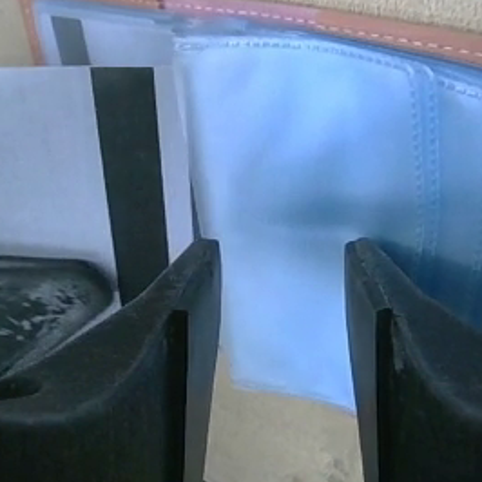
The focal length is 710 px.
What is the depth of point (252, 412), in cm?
22.2
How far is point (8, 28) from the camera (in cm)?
21.9
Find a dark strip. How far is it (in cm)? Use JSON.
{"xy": [122, 91], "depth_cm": 15.6}
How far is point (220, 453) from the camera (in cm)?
24.8
